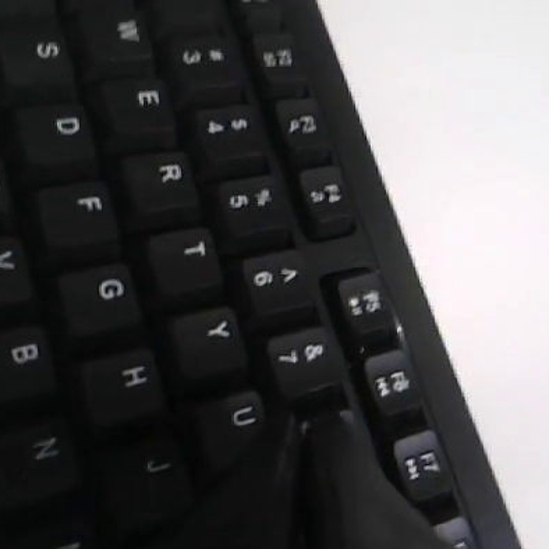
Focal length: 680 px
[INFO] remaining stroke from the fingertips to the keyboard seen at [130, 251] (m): 0.04
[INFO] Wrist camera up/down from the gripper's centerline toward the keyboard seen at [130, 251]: up
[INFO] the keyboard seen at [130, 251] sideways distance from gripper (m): left: 0.04
